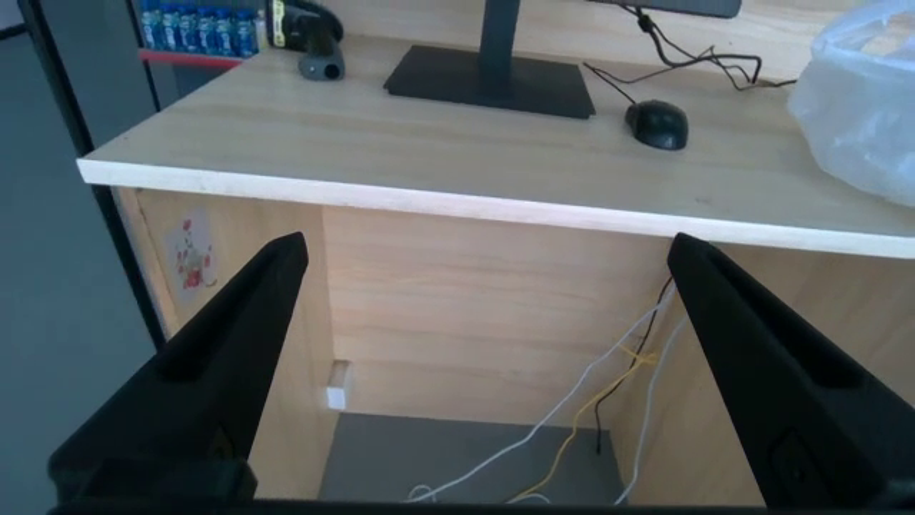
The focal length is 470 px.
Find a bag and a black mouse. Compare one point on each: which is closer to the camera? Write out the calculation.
Bag: pixel (852, 97), depth ≈ 41.0 cm
Black mouse: pixel (655, 119), depth ≈ 45.6 cm
Compare the depths: 41.0 < 45.6
Closer to the camera: bag
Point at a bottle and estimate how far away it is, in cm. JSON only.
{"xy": [246, 30], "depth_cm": 127.1}
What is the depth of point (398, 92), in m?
0.490
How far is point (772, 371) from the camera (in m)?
0.088
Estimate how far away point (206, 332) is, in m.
0.090
